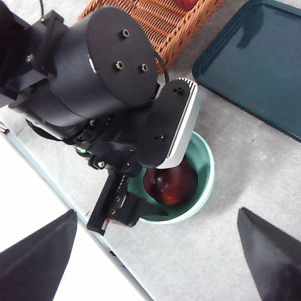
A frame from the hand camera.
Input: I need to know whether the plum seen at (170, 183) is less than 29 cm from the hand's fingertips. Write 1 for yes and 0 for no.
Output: 1
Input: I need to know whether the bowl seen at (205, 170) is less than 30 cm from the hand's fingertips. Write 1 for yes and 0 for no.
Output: 1
